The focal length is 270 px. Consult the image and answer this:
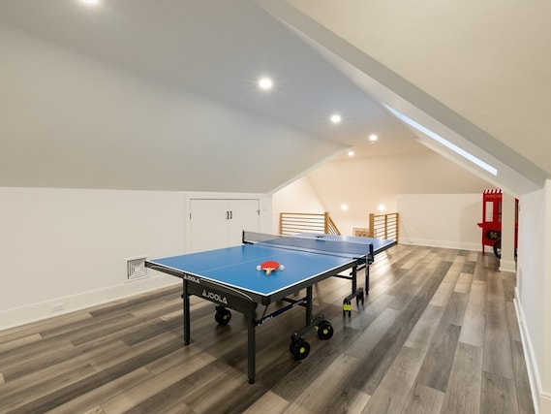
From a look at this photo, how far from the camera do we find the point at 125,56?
2292mm

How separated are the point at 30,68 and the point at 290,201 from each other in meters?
6.87

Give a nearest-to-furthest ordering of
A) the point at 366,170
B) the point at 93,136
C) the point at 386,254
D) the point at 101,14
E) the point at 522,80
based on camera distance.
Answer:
the point at 522,80 → the point at 101,14 → the point at 93,136 → the point at 386,254 → the point at 366,170

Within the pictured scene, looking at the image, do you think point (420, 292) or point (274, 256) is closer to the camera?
point (274, 256)

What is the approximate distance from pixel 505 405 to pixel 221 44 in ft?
10.6

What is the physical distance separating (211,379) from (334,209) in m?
8.37

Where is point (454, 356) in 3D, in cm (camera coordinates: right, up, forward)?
(155, -129, 225)

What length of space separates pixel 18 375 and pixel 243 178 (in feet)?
12.4

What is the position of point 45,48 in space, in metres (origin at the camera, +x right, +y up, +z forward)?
(-1.72, 1.19, 2.10)

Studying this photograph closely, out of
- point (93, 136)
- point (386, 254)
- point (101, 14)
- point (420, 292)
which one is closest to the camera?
point (101, 14)

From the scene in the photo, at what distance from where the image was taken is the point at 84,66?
2.32m

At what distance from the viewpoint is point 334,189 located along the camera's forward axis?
9284 millimetres

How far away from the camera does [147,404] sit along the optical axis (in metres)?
1.81

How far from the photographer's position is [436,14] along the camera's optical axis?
99cm

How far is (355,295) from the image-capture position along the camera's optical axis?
126 inches

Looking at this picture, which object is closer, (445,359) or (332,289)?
(445,359)

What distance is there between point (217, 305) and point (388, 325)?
2.00m

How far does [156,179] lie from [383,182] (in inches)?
253

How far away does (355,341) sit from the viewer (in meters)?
2.52

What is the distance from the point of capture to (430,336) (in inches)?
102

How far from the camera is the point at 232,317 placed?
3144 millimetres

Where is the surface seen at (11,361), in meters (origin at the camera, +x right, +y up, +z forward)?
(-2.23, -1.30, 2.36)

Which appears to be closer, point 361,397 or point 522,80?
point 522,80
